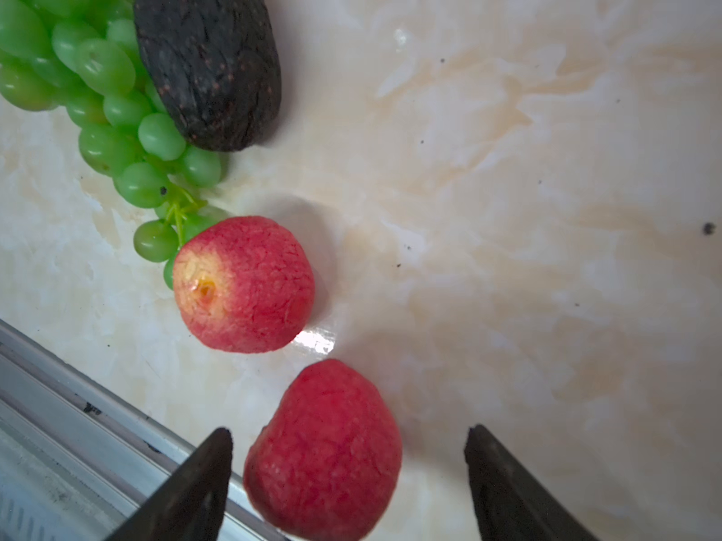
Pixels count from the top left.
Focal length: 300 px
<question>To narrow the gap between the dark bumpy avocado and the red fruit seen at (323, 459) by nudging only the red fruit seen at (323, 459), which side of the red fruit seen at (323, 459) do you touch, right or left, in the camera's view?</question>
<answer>right</answer>
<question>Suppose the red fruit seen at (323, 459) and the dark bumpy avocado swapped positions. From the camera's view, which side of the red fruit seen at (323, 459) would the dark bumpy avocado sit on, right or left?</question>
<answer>right</answer>
